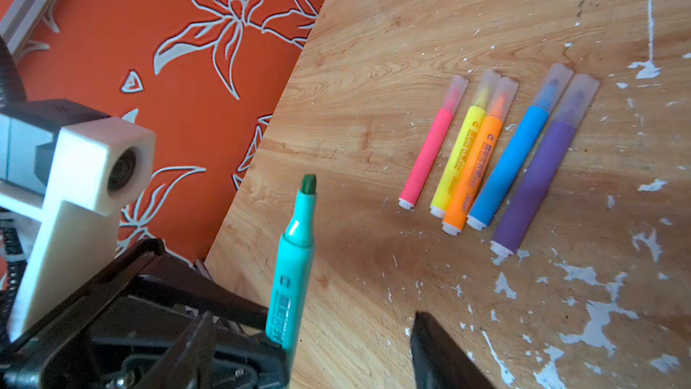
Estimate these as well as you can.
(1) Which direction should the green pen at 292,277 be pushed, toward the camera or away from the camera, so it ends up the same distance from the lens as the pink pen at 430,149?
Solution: Away from the camera.
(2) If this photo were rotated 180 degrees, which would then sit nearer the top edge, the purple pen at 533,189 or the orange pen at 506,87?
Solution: The purple pen.
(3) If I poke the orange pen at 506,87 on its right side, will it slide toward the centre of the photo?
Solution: Yes.
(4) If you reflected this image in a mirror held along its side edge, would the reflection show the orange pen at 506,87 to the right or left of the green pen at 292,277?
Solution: Left.
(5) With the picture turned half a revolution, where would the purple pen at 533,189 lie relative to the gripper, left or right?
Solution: Left.
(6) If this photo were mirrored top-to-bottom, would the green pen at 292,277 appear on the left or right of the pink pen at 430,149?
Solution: Left.
